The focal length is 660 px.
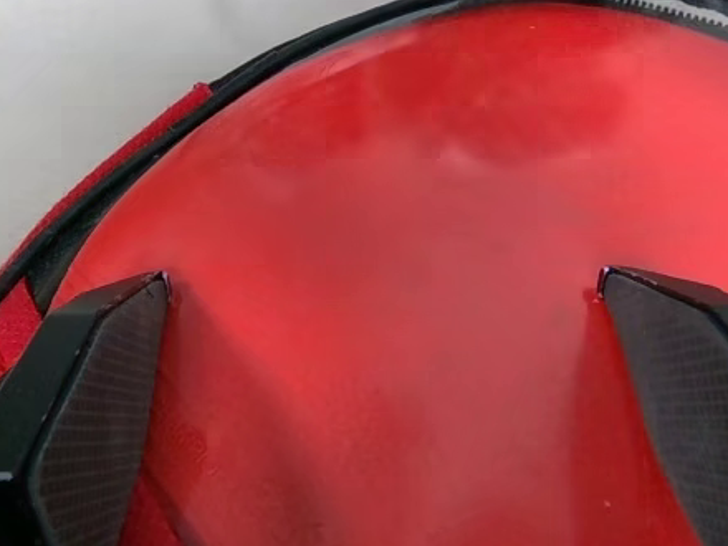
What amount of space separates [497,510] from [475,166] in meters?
0.055

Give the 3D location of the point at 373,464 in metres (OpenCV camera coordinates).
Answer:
(0.001, 0.027, 0.094)

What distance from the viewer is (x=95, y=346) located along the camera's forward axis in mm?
72

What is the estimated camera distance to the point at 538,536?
92 millimetres

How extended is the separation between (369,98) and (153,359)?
0.196ft

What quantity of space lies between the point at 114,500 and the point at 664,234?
91mm

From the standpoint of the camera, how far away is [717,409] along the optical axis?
0.255 feet

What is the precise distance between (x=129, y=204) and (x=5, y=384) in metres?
0.051

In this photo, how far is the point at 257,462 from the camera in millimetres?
93

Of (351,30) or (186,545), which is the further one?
(351,30)

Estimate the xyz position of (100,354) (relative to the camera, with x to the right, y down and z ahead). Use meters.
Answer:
(-0.030, 0.009, 0.073)

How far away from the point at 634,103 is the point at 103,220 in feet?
0.316

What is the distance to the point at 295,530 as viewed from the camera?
90mm

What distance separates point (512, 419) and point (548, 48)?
6.9 cm

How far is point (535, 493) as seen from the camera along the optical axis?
0.312 ft

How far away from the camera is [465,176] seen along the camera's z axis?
11.3 centimetres

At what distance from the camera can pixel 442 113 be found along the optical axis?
0.116 metres

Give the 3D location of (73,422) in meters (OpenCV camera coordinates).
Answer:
(-0.030, 0.016, 0.066)

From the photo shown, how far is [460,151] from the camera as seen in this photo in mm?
114
